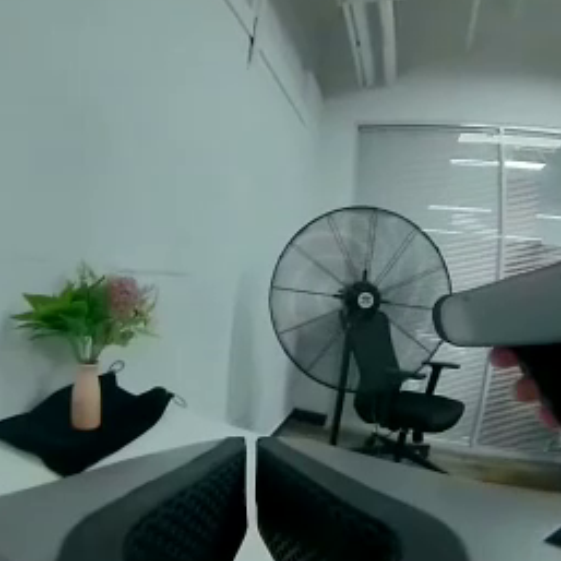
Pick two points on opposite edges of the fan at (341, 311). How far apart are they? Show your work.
True span ≈ 75.8 cm
Endpoints: (285, 351), (435, 245)
Span in the image = sqrt((435 - 285)^2 + (351 - 245)^2) = 184 px
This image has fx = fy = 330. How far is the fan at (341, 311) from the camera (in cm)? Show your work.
Depth = focal length * true span / span in the image = 330 * 75.8 / 184 = 135.9 cm
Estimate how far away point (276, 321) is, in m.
1.325
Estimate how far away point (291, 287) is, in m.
1.331
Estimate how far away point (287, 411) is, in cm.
228.1
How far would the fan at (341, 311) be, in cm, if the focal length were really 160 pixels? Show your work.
Depth = focal length * true span / span in the image = 160 * 75.8 / 184 = 65.9 cm
